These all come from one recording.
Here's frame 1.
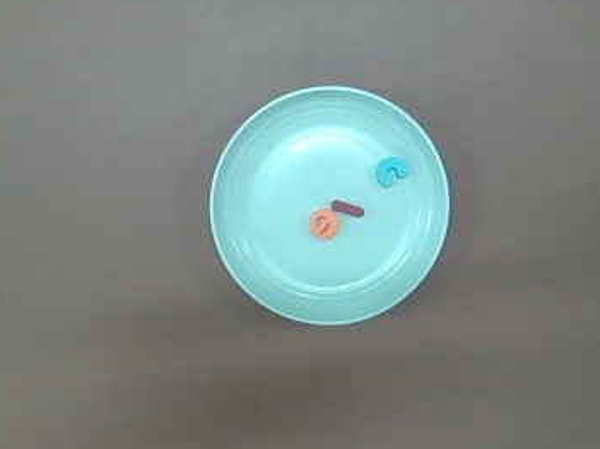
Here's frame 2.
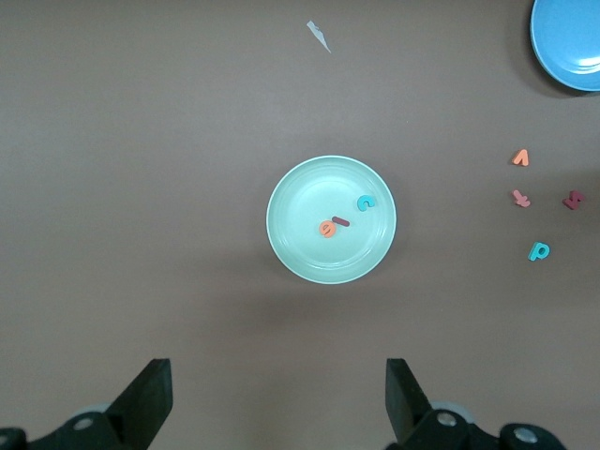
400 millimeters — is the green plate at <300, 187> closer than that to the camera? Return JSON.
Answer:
{"value": false}
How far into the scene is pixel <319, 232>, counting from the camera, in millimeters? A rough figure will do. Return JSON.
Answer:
{"value_mm": 576}
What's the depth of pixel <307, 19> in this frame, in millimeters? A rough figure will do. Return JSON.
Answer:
{"value_mm": 534}
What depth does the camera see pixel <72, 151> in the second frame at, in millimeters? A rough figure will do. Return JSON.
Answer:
{"value_mm": 562}
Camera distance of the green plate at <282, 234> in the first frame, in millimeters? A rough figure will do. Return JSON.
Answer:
{"value_mm": 570}
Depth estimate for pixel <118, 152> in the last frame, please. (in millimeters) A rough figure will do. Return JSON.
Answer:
{"value_mm": 563}
